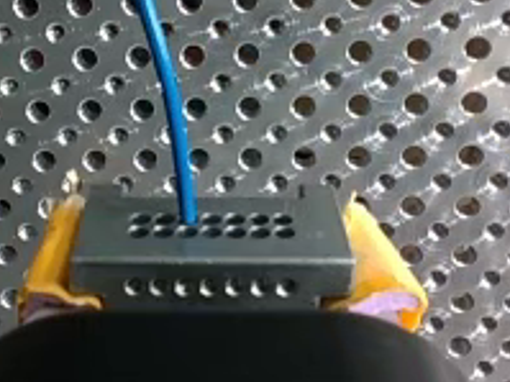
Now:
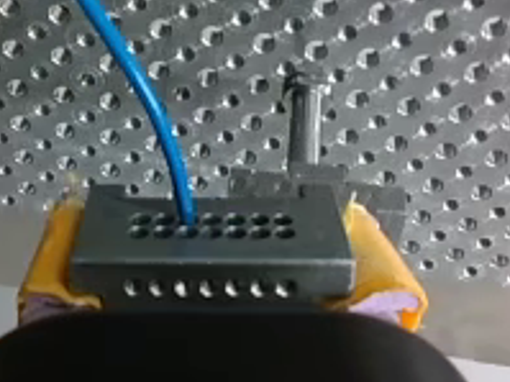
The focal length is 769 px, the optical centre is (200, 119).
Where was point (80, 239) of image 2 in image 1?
on the gripper
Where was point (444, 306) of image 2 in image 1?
out of view
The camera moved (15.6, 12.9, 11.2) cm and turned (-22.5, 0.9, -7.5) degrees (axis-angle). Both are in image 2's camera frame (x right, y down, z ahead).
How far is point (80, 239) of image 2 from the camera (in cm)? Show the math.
Same point in image 1: it moves with the camera, so can't triangulate
Estimated depth ~ 11.4 cm
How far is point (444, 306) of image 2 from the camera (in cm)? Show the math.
Same point in image 1: out of view, so can't triangulate
Estimated depth ~ 38.1 cm
